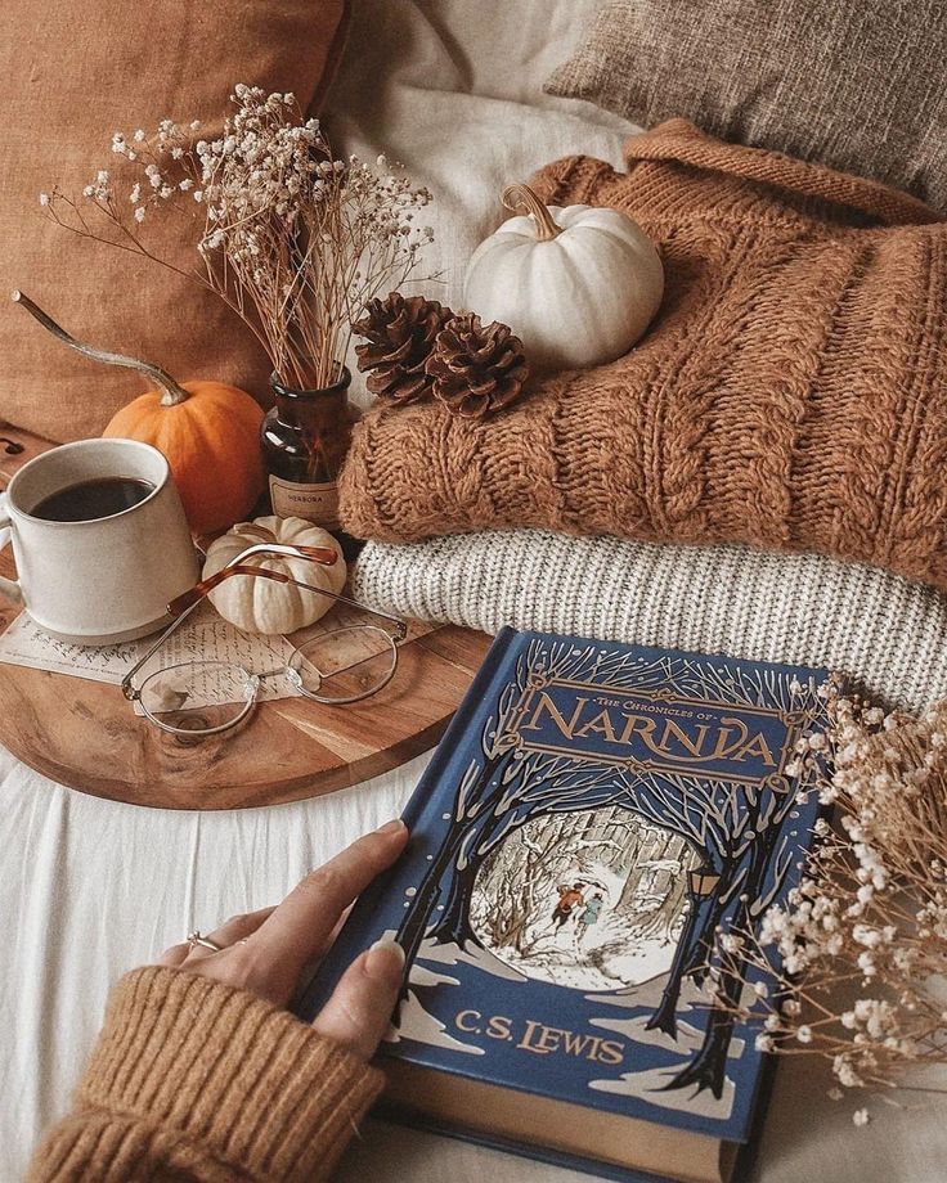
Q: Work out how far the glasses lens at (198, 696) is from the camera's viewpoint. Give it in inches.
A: 33.1
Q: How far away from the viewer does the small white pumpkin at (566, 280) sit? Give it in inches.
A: 32.4
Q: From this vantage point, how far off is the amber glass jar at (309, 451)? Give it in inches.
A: 34.8
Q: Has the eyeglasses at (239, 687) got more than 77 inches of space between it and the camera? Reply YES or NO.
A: NO
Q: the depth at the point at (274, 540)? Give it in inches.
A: 35.0
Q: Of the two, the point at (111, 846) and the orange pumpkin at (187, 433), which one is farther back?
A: orange pumpkin at (187, 433)
